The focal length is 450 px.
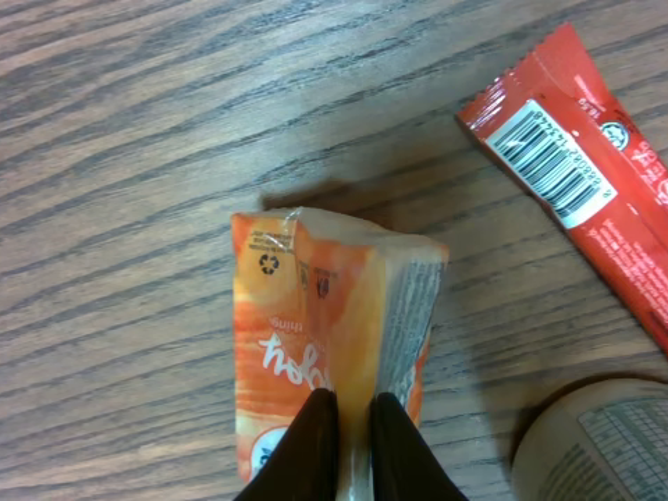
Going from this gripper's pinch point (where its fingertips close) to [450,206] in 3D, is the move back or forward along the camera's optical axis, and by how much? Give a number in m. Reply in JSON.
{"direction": "forward", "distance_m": 0.030}

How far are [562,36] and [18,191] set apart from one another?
6.10 inches

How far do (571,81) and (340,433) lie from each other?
0.326 ft

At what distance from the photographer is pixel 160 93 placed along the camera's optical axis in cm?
12.4

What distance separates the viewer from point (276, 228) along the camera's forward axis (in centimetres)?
10.6

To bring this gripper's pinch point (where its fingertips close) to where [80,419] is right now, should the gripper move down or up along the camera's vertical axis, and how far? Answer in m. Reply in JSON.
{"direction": "down", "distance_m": 0.021}

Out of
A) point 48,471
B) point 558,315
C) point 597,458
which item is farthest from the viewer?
point 48,471

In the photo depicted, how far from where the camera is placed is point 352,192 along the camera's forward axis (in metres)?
0.127

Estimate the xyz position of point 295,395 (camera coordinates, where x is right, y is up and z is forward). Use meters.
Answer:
(-0.009, -0.035, 0.109)

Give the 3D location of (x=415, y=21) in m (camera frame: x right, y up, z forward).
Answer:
(0.021, 0.059, 0.114)

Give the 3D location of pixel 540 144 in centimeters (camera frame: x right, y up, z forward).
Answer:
(5.2, 2.7, 11.1)

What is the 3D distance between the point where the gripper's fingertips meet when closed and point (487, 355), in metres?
0.058

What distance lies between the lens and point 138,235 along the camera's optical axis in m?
0.135

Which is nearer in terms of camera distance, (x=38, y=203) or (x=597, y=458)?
(x=597, y=458)

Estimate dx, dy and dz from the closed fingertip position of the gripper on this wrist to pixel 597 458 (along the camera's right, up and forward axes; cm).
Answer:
(6.0, -1.7, 1.2)

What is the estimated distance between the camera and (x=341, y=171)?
12.5 cm

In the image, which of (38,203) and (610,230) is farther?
(38,203)

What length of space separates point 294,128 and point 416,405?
0.083 meters

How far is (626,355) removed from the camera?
131 mm

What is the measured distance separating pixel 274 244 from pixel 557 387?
0.098 meters

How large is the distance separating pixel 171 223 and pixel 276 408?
2.40 inches

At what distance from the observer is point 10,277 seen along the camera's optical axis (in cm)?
14.2

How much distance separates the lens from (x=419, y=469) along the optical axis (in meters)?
0.061

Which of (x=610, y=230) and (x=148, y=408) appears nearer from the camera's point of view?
(x=610, y=230)

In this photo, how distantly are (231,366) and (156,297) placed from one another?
1.23 inches

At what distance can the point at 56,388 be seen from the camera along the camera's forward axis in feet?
0.493

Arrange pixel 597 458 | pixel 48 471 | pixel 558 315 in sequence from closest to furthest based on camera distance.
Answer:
pixel 597 458, pixel 558 315, pixel 48 471
